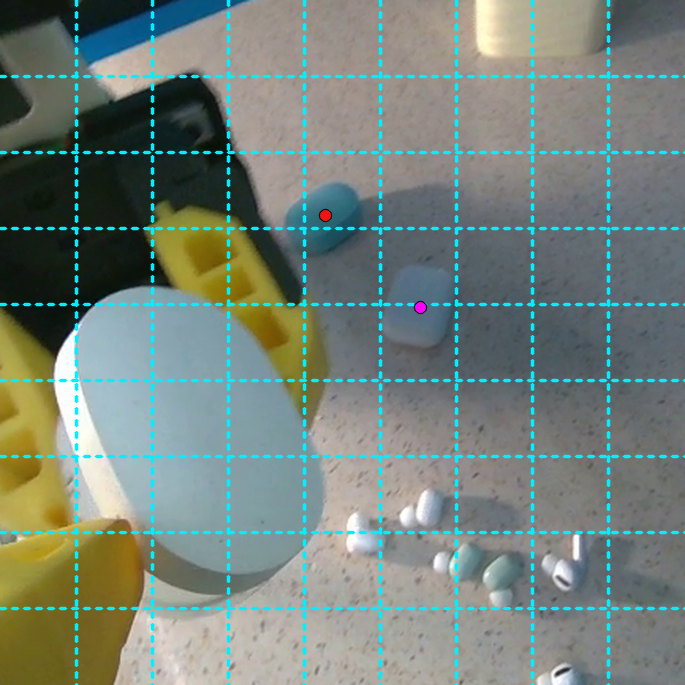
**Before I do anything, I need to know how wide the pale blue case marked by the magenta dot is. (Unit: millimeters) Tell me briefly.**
I'd put it at 46 millimeters.

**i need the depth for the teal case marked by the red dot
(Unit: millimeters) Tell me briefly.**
Looks like 450 millimeters.

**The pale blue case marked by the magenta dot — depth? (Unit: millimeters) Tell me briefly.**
Its depth is about 412 millimeters.

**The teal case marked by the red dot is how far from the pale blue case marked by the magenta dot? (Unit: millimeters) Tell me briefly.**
~104 millimeters

